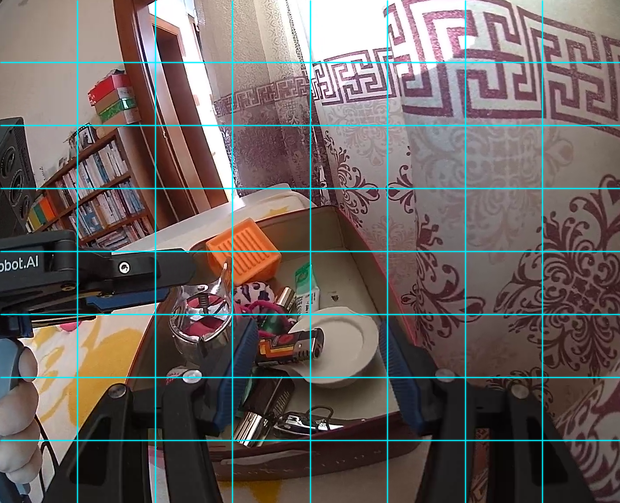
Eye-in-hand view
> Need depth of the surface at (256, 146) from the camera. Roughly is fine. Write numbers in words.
sixty centimetres
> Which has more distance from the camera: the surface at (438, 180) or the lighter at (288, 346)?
the lighter at (288, 346)
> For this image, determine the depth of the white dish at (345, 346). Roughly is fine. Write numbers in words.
seventeen centimetres
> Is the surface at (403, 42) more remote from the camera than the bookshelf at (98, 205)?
no
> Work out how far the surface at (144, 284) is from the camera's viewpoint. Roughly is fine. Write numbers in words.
eleven centimetres
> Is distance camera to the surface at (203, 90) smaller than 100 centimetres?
no
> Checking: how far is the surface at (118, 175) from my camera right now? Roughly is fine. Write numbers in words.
one hundred twenty-five centimetres
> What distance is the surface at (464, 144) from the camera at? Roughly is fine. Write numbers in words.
eight centimetres
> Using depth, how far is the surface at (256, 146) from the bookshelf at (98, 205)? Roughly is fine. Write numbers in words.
one hundred forty-one centimetres
